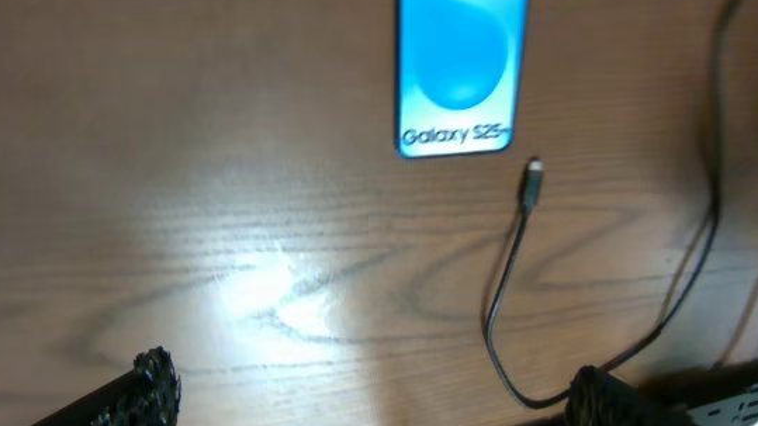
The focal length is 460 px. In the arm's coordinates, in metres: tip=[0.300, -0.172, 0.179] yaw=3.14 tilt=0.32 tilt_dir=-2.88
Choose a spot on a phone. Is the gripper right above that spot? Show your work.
Phone: pixel (463, 14)
Spot straight below the gripper: (270, 178)
Offset right in the picture ≈ 0.106 m
Offset up in the picture ≈ 0.087 m
Picture right, in the arm's axes = (cos(yaw), sin(yaw)) = (cos(3.14), sin(3.14)) = (-1.000, 0.002)
Picture up, in the arm's axes = (-sin(yaw), cos(yaw)) = (-0.002, -1.000)
Move = offset right * picture right + offset up * picture up = 0.106 * (-1.000, 0.002) + 0.087 * (-0.002, -1.000) = (-0.106, -0.087) m
Target = tip + move = (0.300, -0.172) + (-0.106, -0.087) = (0.194, -0.259) m
Distance to move = sqrt((-0.106)^2 + (-0.087)^2) = 0.137 m
Lined up (within 0.02 m)? 0.137 >= 0.02, so no
